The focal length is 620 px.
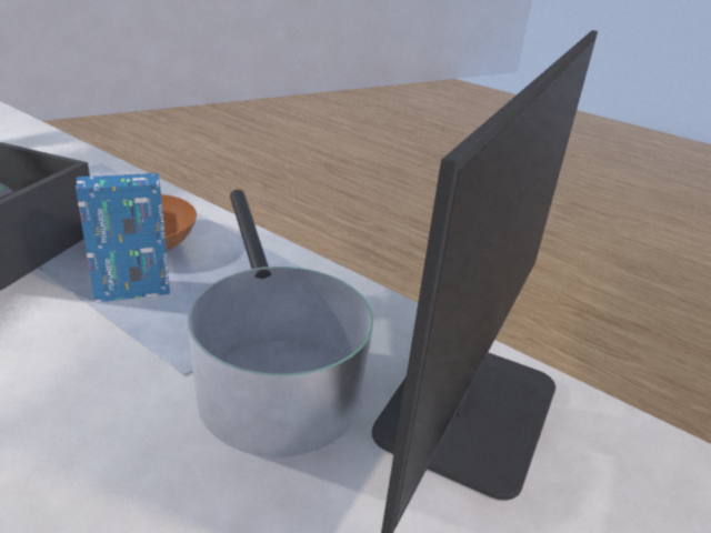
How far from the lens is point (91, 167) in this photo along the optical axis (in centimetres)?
123.3

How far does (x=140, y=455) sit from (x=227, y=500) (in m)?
0.11

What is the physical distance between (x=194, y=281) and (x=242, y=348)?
0.18 m

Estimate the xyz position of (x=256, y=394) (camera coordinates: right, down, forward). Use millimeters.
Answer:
(-97, 125, 601)

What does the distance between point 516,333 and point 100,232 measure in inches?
68.57

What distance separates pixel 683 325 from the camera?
7.814ft

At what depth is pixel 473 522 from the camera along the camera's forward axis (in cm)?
59.9

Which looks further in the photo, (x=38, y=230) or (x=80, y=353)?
(x=38, y=230)

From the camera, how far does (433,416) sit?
49.8 cm

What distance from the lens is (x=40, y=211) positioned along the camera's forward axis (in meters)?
0.89

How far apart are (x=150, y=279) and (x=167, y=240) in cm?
8.5

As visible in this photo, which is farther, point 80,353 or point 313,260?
point 313,260

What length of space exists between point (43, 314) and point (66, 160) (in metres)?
0.27

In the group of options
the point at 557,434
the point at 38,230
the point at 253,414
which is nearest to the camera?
the point at 253,414

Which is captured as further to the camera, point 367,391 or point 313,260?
point 313,260

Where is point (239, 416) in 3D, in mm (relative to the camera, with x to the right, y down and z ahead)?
(-118, 153, 624)

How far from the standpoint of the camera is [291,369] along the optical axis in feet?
2.50

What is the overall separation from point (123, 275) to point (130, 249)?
0.04 metres

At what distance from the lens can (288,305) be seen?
30.77 inches

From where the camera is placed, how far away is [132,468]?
0.62 m

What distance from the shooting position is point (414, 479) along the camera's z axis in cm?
50.6

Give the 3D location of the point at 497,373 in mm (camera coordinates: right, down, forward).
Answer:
(179, 135, 777)

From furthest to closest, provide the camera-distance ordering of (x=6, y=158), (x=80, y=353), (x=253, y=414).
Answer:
(x=6, y=158), (x=80, y=353), (x=253, y=414)
